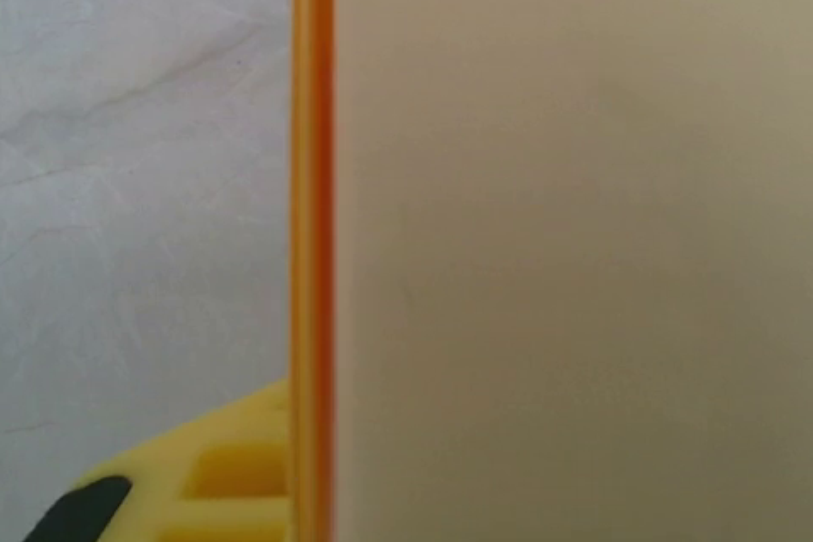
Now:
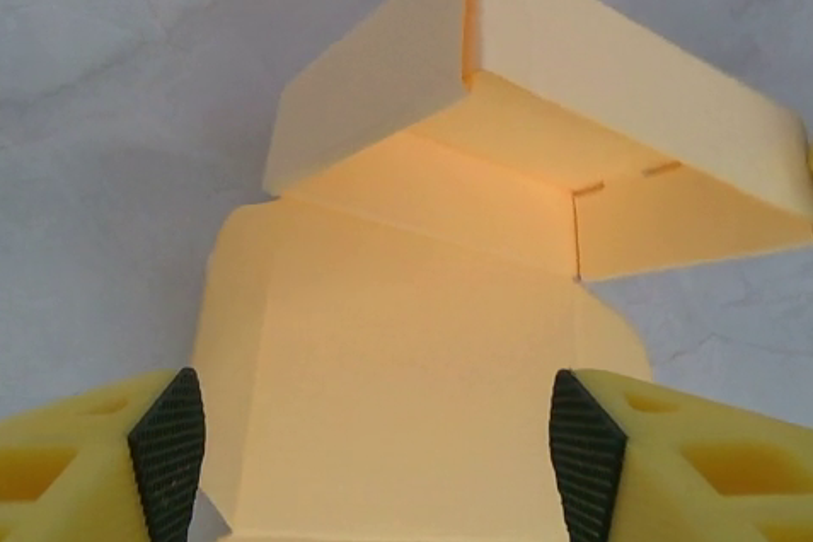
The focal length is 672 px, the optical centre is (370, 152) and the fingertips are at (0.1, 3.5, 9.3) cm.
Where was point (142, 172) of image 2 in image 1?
[218, 223]
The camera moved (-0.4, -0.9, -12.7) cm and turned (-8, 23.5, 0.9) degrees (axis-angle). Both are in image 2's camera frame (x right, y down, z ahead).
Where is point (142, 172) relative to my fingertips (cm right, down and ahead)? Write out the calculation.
Match in image 1: (218, 223)
Lens distortion: small
Corrected for the turn = (218, 223) rotated by (8, -23.5, -0.9) degrees = (-120, 138)
Shift in x = -120 - 142 = -262 px
Pixels from centre = -120 - 370 = -490 px
Depth = (focal length * move right - pixels from centre * move ahead) / shift = (672 * (-0.4) - (-490) * (-12.7)) / (-262) = (-268.8 - 6223) / (-262) = -6491.8 / (-262) = 24.8 cm
Right of the camera = (x - centre x) * depth / focal length = (142 - 370) * 24.8 / 672 = -8.4 cm
Down from the camera = (y - centre y) * depth / focal length = (172 - 152) * 24.8 / 672 = 0.7 cm
From the fingertips = (right, down, depth) - fingertips = (-8.4, 0.7, 24.8) - (0.1, 3.5, 9.3) = (-8.5, -2.8, 15.5) cm
Between the fingers? no
